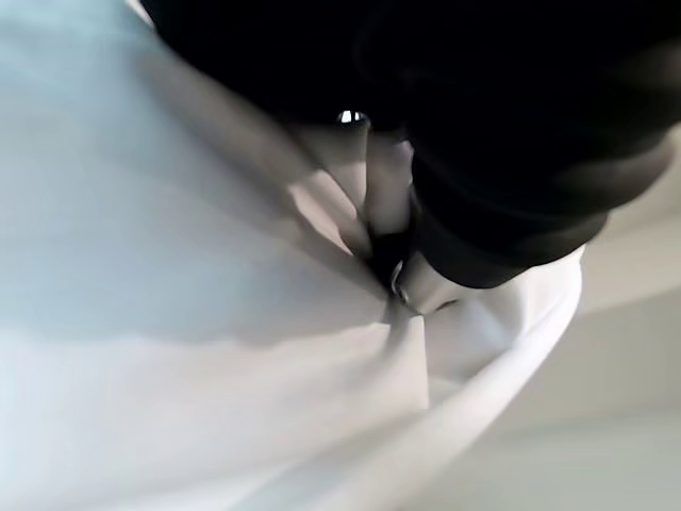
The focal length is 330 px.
Query: Can you tell how far point x=219, y=450 is from the camera (millimeters)? Just the number.
Result: 105
Query: Hey, which is nearer the camera, point x=538, y=237 or point x=155, y=384?
Result: point x=538, y=237
Query: Guess how far point x=46, y=46 is from the lens. Use millimeters. Just the number.
Result: 115
Query: What is the Euclidean distance between point x=148, y=361 and point x=46, y=46 (millimeters)? Just the number.
Result: 116
Query: depth of point x=1, y=263
Use millimeters. Just the number.
Result: 96
Query: Depth reading at point x=46, y=101 (millimeters)? Just the number.
Result: 111
Query: What's the range from the camera to point x=148, y=361 (millimeters)? Just the number.
Result: 102
